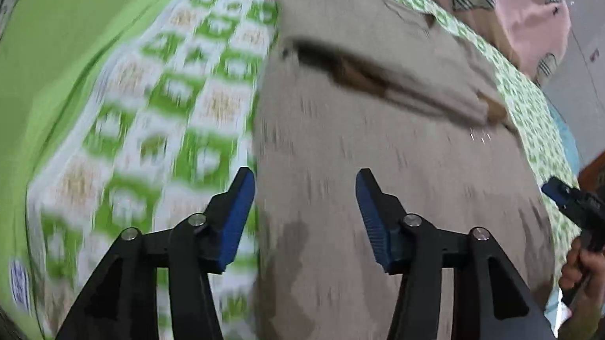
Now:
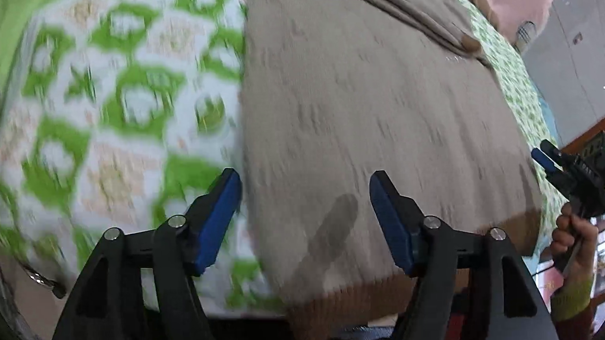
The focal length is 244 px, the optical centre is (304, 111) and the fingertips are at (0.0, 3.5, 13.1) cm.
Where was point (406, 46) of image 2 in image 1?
[430, 150]
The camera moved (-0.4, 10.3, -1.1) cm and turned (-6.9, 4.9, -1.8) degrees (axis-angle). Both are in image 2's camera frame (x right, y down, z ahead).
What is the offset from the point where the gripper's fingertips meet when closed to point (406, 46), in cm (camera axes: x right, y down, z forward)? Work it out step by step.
Match in image 1: (430, 150)
Lens distortion: too large to triangulate
Depth ≈ 27.3 cm
Right of the camera ≈ 12.5 cm
Down from the camera ≈ -8.0 cm
From the fingertips = (right, down, depth) − fingertips = (12.5, -8.0, 27.3) − (0.0, 3.5, 13.1) = (12.5, -11.5, 14.2) cm
Would the fingertips close on that exact spot? no
